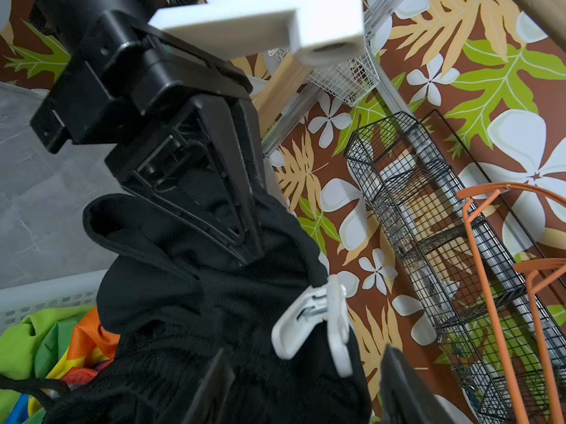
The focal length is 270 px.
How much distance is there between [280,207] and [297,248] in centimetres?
2.3

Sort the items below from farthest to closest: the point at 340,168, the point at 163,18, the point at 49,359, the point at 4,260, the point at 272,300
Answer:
the point at 340,168
the point at 4,260
the point at 49,359
the point at 272,300
the point at 163,18

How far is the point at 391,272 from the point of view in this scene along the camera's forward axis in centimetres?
59.0

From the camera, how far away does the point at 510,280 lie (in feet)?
1.35

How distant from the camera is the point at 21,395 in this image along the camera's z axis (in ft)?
0.79

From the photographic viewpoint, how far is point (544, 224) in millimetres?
407

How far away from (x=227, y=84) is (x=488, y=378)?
60.7 cm

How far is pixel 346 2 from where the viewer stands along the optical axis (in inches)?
3.91

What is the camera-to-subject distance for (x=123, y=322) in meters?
0.18

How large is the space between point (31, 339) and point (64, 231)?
0.654ft

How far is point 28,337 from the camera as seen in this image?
25.6 centimetres

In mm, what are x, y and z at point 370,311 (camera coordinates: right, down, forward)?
(211, 223, 621)

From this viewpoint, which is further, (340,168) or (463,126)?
(340,168)

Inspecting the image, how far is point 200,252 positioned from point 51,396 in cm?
19.4

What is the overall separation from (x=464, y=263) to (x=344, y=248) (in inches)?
10.62

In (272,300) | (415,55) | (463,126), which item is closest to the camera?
(272,300)

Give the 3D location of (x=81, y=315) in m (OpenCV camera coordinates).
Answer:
(-0.211, 0.102, 0.290)

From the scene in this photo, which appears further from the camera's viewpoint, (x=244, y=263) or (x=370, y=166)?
(x=370, y=166)

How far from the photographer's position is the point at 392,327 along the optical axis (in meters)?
0.58

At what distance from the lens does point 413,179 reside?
56.0 cm

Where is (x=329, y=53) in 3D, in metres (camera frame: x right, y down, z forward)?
(0.020, -0.063, 0.114)

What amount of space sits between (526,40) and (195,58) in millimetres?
588

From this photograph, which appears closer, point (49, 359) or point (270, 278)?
point (270, 278)
